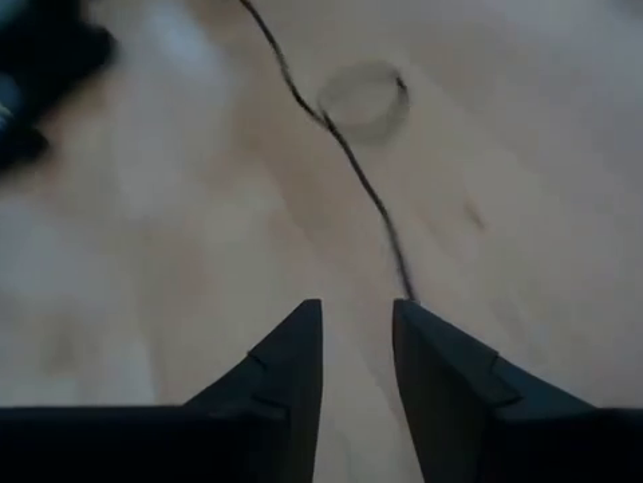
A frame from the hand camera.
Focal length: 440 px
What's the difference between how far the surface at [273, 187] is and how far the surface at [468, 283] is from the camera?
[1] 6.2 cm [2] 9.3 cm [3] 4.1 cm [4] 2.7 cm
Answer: 1
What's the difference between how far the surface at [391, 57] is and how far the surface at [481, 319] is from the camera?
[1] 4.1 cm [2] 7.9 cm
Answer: 2
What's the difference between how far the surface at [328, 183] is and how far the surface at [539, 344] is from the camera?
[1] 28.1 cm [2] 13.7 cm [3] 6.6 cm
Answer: 3
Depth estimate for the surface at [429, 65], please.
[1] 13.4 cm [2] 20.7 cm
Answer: 2
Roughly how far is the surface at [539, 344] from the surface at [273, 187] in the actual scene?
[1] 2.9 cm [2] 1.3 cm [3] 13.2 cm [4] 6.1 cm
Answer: 3
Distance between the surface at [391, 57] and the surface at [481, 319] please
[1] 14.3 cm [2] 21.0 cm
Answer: 1
